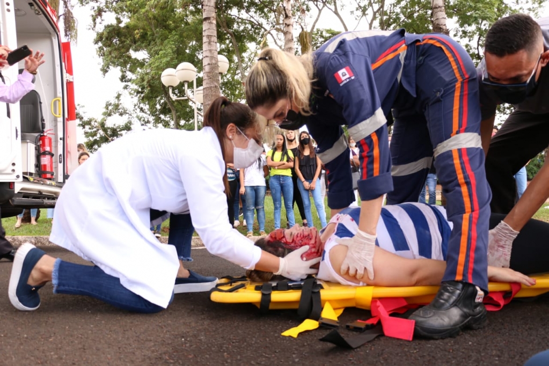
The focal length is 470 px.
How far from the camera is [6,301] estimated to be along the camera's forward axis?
272cm

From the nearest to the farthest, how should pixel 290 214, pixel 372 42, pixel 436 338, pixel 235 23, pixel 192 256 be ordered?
pixel 436 338, pixel 372 42, pixel 192 256, pixel 290 214, pixel 235 23

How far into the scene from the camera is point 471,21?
12992 mm

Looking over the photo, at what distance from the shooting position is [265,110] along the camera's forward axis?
229 centimetres

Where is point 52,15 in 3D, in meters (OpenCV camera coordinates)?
(-2.52, -1.90, 5.31)

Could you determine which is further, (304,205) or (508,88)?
(304,205)

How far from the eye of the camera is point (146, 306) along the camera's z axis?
2.43 metres

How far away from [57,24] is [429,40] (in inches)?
183

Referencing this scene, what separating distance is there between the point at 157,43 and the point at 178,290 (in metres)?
15.2

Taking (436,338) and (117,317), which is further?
(117,317)

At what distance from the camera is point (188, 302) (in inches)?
108

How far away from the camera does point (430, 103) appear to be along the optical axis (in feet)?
7.91

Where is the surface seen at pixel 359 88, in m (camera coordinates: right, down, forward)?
(0.39, -0.43, 2.15)

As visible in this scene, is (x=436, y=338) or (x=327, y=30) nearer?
(x=436, y=338)

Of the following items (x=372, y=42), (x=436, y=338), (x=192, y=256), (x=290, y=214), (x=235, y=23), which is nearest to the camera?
(x=436, y=338)

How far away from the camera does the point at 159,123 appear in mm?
21109

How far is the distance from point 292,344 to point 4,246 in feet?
10.2

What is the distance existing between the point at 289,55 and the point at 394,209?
1.00 meters

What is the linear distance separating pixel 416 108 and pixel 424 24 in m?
13.8

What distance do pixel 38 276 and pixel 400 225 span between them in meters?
1.89

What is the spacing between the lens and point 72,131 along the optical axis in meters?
5.84

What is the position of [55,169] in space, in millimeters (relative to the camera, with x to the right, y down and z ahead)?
(-2621, -157, 5609)

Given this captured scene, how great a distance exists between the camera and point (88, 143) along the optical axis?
1108 inches
